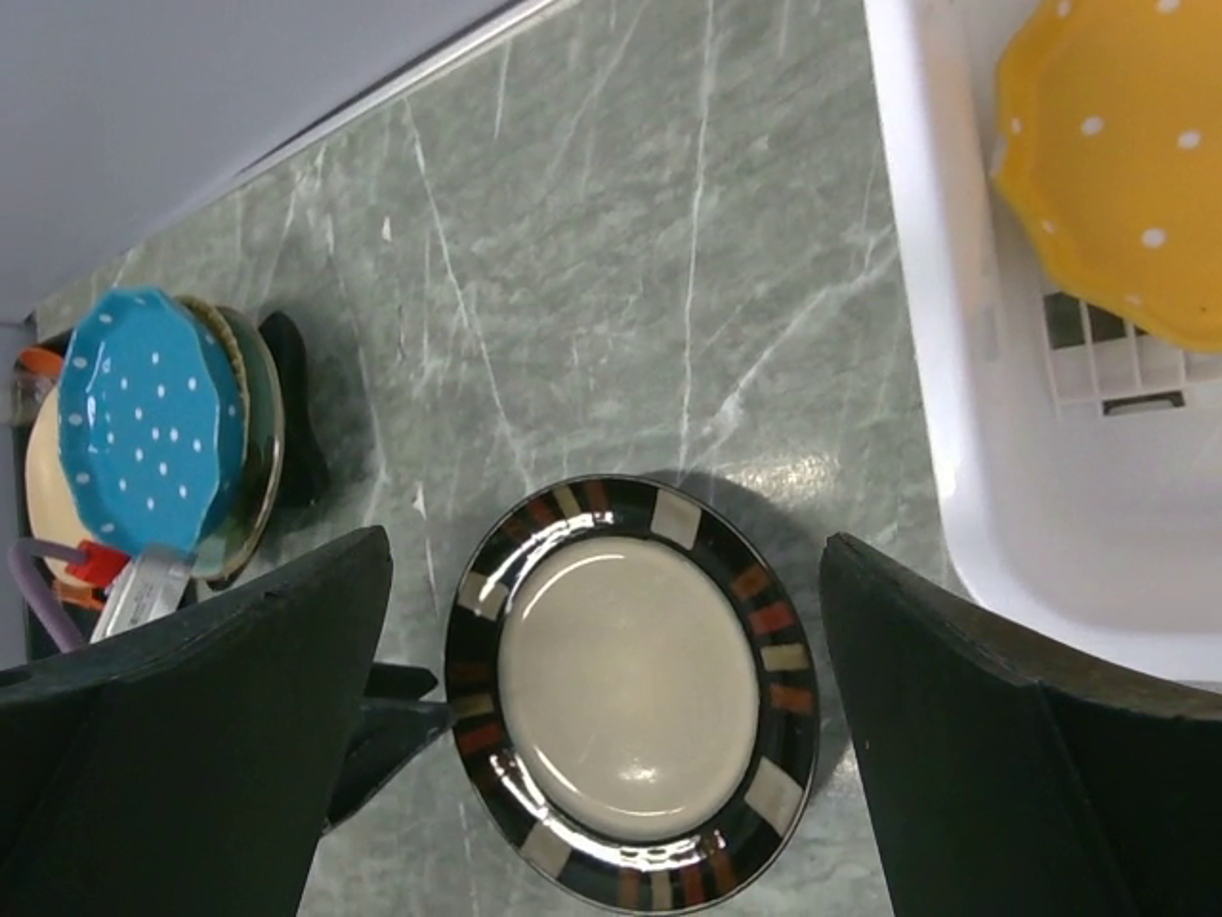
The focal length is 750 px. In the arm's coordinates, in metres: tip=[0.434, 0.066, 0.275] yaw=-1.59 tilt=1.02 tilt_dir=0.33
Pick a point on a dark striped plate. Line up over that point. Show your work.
Dark striped plate: pixel (690, 870)
Going straight down, the gripper lands at: (874, 513)
Error right in the picture ≈ -0.080 m
Error up in the picture ≈ -0.175 m
Picture right, in the arm's axes = (cos(yaw), sin(yaw)) = (cos(-1.59), sin(-1.59)) = (-0.019, -1.000)
Picture up, in the arm's axes = (-sin(yaw), cos(yaw)) = (1.000, -0.019)
Move = error right · picture right + error up · picture up = -0.080 · (-0.019, -1.000) + (-0.175) · (1.000, -0.019) = (-0.173, 0.083) m
Target = tip + move = (0.434, 0.066) + (-0.173, 0.083) = (0.261, 0.149) m
Distance to move = √((-0.173)² + 0.083²) = 0.192 m
Lined up to begin with (within 0.02 m)? 0.192 ≥ 0.02, so no
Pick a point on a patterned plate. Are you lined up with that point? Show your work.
Patterned plate: pixel (634, 692)
Going straight down, the gripper lands at: (874, 513)
Error right in the picture ≈ -0.118 m
Error up in the picture ≈ -0.096 m
Picture right, in the arm's axes = (cos(yaw), sin(yaw)) = (cos(-1.59), sin(-1.59)) = (-0.019, -1.000)
Picture up, in the arm's axes = (-sin(yaw), cos(yaw)) = (1.000, -0.019)
Move = error right · picture right + error up · picture up = -0.118 · (-0.019, -1.000) + (-0.096) · (1.000, -0.019) = (-0.094, 0.120) m
Target = tip + move = (0.434, 0.066) + (-0.094, 0.120) = (0.340, 0.186) m
Distance to move = √((-0.094)² + 0.120²) = 0.152 m
Lined up (within 0.02 m)? 0.152 ≥ 0.02, so no
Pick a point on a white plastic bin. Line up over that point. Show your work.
White plastic bin: pixel (1075, 428)
Going straight down, the gripper lands at: (874, 513)
Error right in the picture ≈ 0.088 m
Error up in the picture ≈ 0.038 m
Picture right, in the arm's axes = (cos(yaw), sin(yaw)) = (cos(-1.59), sin(-1.59)) = (-0.019, -1.000)
Picture up, in the arm's axes = (-sin(yaw), cos(yaw)) = (1.000, -0.019)
Move = error right · picture right + error up · picture up = 0.088 · (-0.019, -1.000) + 0.038 · (1.000, -0.019) = (0.036, -0.089) m
Target = tip + move = (0.434, 0.066) + (0.036, -0.089) = (0.470, -0.023) m
Distance to move = √(0.036² + (-0.089)²) = 0.096 m
Lined up to begin with (within 0.02 m)? 0.096 ≥ 0.02, so no
